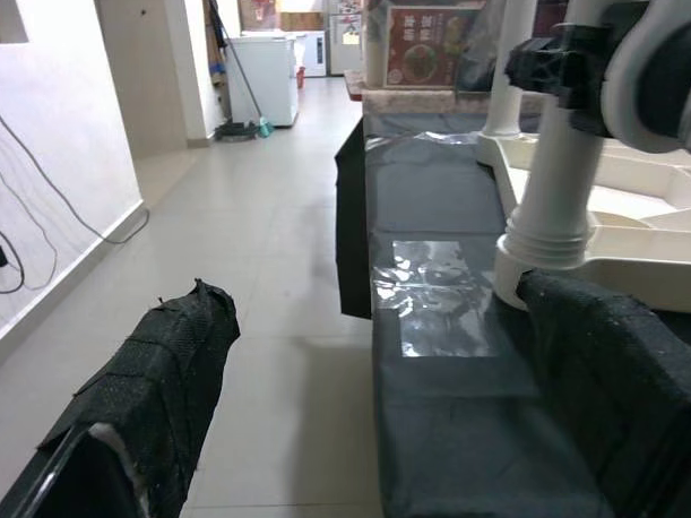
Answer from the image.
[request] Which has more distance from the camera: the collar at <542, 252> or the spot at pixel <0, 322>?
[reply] the spot at pixel <0, 322>
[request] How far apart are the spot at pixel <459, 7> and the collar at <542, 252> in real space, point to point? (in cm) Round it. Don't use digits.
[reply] one hundred five centimetres
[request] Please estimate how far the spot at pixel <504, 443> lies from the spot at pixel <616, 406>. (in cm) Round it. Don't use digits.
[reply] sixteen centimetres
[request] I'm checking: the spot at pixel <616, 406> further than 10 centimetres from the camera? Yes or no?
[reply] no
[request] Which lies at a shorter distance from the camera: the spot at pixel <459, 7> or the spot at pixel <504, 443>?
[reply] the spot at pixel <504, 443>
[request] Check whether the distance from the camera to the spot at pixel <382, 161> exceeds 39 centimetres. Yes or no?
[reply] yes
